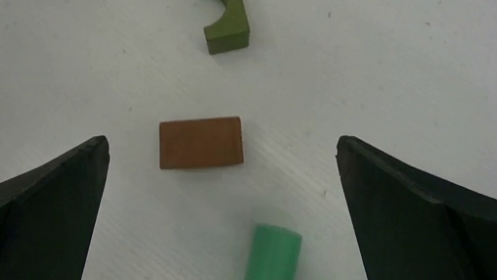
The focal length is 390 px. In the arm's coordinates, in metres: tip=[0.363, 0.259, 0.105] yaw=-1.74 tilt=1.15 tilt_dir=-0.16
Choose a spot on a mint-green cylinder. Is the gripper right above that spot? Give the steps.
Mint-green cylinder: at (275, 251)
Spot straight below the gripper: (231, 159)
Gap right in the image: about 0.025 m
Gap up in the image: about -0.053 m
Image right, in the arm's axes = (cos(yaw), sin(yaw)) = (cos(-1.74), sin(-1.74)) = (-0.168, -0.986)
Image up, in the arm's axes = (-sin(yaw), cos(yaw)) = (0.986, -0.168)
Move = gap right * image right + gap up * image up = 0.025 * (-0.168, -0.986) + (-0.053) * (0.986, -0.168) = (-0.056, -0.016) m
Target = tip + move = (0.363, 0.259) + (-0.056, -0.016) = (0.307, 0.243) m
Distance to move = sqrt((-0.056)^2 + (-0.016)^2) = 0.058 m
Lined up (within 0.02 m)? 0.058 >= 0.02, so no
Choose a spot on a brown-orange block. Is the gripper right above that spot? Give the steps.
Brown-orange block: at (207, 142)
Spot straight below the gripper: (231, 159)
Gap right in the image: about -0.014 m
Gap up in the image: about 0.010 m
Image right, in the arm's axes = (cos(yaw), sin(yaw)) = (cos(-1.74), sin(-1.74)) = (-0.168, -0.986)
Image up, in the arm's axes = (-sin(yaw), cos(yaw)) = (0.986, -0.168)
Move = gap right * image right + gap up * image up = -0.014 * (-0.168, -0.986) + 0.010 * (0.986, -0.168) = (0.012, 0.012) m
Target = tip + move = (0.363, 0.259) + (0.012, 0.012) = (0.375, 0.271) m
Distance to move = sqrt(0.012^2 + 0.012^2) = 0.017 m
Lined up (within 0.02 m)? 0.017 < 0.02, so yes
